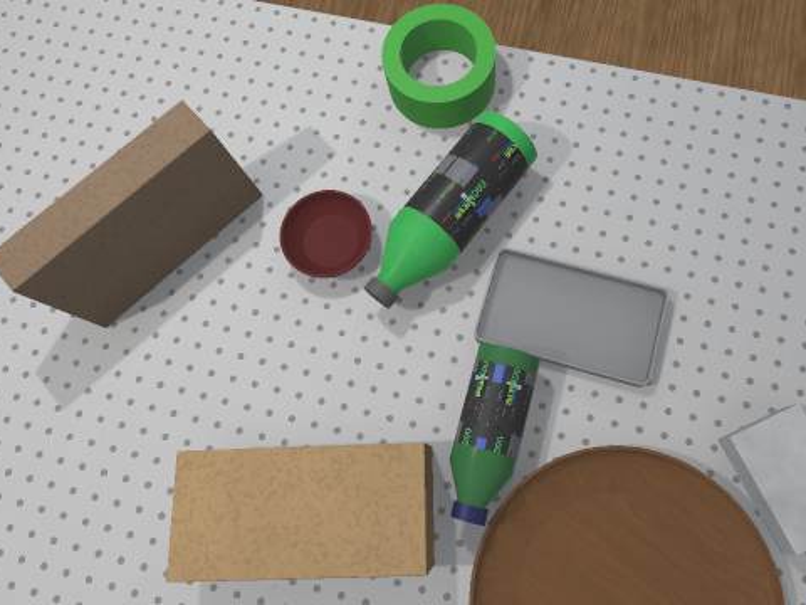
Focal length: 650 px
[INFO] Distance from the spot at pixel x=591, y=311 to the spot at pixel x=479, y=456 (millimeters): 178
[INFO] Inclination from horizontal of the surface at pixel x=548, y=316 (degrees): 0
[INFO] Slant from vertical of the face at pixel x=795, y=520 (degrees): 90
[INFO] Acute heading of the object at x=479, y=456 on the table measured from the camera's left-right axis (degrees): 74
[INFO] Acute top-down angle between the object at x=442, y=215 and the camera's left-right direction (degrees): 51
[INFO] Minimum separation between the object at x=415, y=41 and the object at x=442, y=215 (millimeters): 22
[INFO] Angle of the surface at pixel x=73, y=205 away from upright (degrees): 90
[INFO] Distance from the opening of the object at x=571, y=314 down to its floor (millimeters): 12
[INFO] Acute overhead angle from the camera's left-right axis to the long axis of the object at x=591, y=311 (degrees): 18
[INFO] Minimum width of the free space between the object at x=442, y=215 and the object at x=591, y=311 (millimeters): 26
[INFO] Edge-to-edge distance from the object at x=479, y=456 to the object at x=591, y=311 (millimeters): 6
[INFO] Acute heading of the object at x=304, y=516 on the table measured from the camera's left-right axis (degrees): 0
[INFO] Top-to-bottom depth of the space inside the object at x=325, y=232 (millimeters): 21
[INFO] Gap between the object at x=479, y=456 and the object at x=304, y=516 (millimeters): 16
